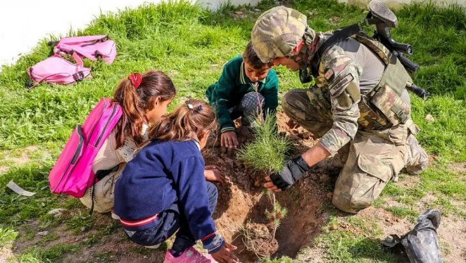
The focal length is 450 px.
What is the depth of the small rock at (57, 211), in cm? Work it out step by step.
Edges: (47, 212), (65, 210)
Real span ~ 16.2 cm
Span in pixels = sqrt((65 - 47)**2 + (212 - 210)**2) = 18 px
Depth = focal length * real span / span in pixels = 450 * 16.2 / 18 = 405.0 cm
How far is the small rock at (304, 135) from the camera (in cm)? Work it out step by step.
Edges: (297, 133), (313, 136)
Real span ~ 17.0 cm
Span in pixels = sqrt((313 - 297)**2 + (136 - 133)**2) = 16 px
Depth = focal length * real span / span in pixels = 450 * 17.0 / 16 = 478.1 cm
